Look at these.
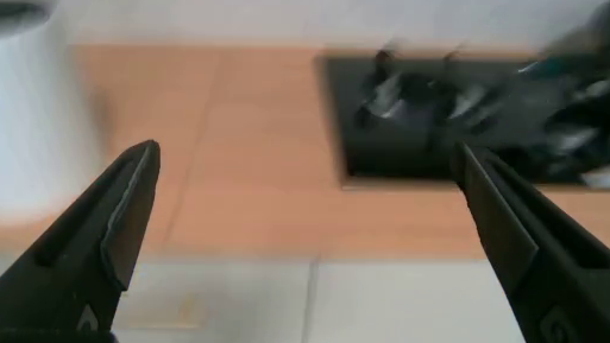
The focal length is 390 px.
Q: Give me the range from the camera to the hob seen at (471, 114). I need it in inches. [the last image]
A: 23.4 in, roughly.
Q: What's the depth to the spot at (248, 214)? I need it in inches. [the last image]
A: Roughly 16.4 in.
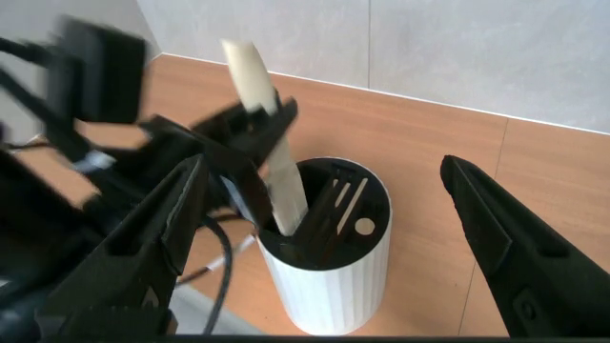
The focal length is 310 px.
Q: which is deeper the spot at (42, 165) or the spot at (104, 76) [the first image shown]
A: The spot at (104, 76) sits farther back.
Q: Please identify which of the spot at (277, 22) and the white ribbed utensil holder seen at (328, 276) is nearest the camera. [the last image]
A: I'd say the white ribbed utensil holder seen at (328, 276).
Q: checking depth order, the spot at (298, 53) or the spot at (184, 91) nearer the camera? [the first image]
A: The spot at (184, 91) is closer to the camera.
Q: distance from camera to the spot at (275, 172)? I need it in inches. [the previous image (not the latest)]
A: That's 18.4 in.
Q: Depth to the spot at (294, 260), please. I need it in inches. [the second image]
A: Roughly 11.8 in from the viewpoint.
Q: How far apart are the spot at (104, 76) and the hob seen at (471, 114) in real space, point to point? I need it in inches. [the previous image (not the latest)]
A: Somewhere around 23.1 in.
